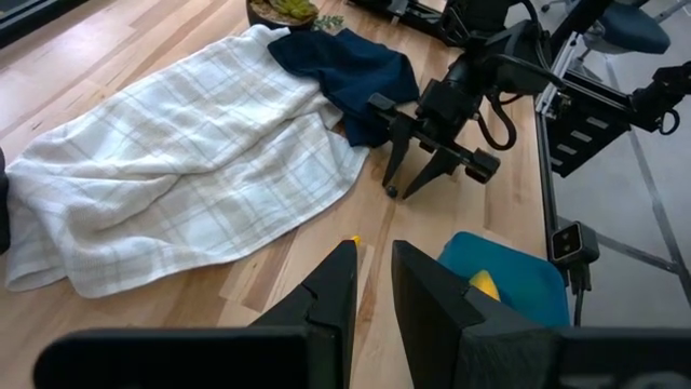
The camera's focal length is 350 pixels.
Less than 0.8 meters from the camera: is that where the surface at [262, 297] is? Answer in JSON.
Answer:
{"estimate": true}
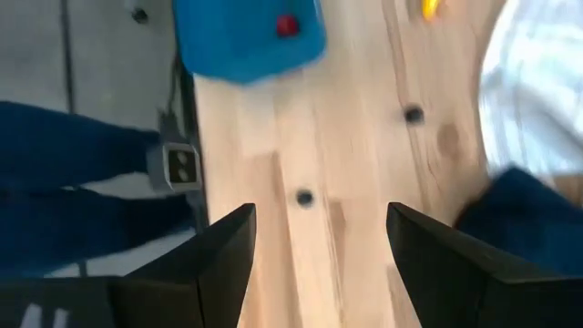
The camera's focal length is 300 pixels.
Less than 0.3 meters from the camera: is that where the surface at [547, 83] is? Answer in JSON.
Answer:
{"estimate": true}
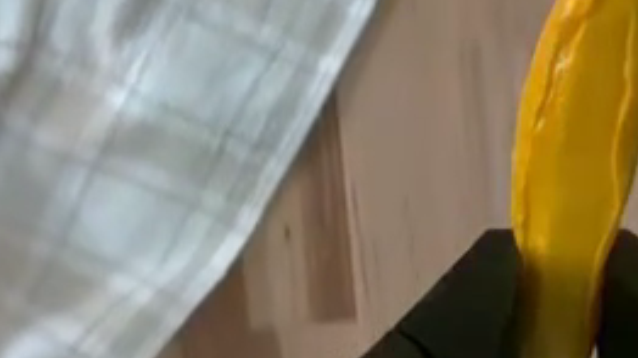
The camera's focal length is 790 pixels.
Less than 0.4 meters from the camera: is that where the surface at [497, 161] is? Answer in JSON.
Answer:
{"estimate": true}
